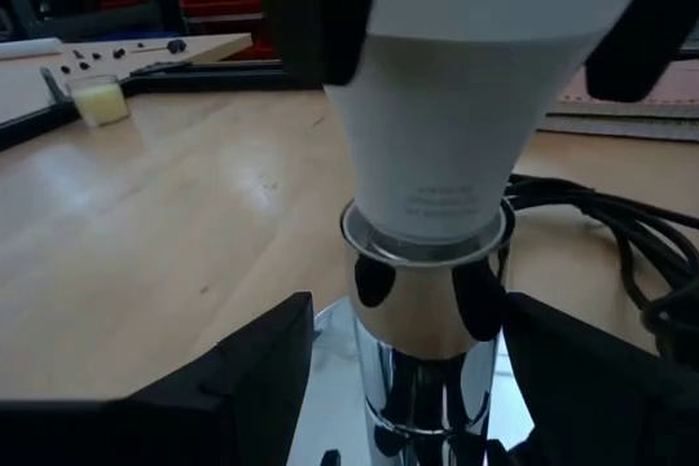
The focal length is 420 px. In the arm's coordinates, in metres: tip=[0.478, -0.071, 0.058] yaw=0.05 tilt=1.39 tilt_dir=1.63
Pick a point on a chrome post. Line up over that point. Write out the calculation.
Chrome post: pixel (423, 322)
Spot straight below the gripper: (404, 435)
Error right in the picture ≈ 0.002 m
Error up in the picture ≈ -0.021 m, after correcting for the viewing angle (in raw pixels, the point is above the landing spot)
Picture right, in the arm's axes = (cos(yaw), sin(yaw)) = (cos(0.05), sin(0.05)) = (0.999, 0.050)
Picture up, in the arm's axes = (-sin(yaw), cos(yaw)) = (-0.050, 0.999)
Move = error right · picture right + error up · picture up = 0.002 · (0.999, 0.050) + (-0.021) · (-0.050, 0.999) = (0.003, -0.021) m
Target = tip + move = (0.478, -0.071) + (0.003, -0.021) = (0.481, -0.092) m
Distance to move = √(0.003² + (-0.021)²) = 0.021 m
Lined up to begin with (within 0.02 m)? 0.021 ≥ 0.02, so no
